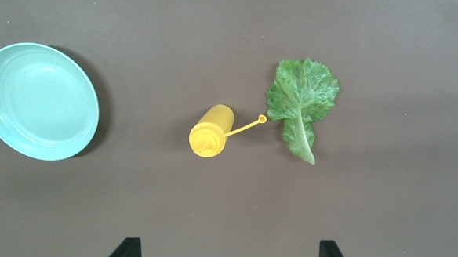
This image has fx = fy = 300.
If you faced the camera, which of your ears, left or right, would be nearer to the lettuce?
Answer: left
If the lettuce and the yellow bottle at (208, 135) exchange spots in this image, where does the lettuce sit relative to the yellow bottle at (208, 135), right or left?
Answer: left
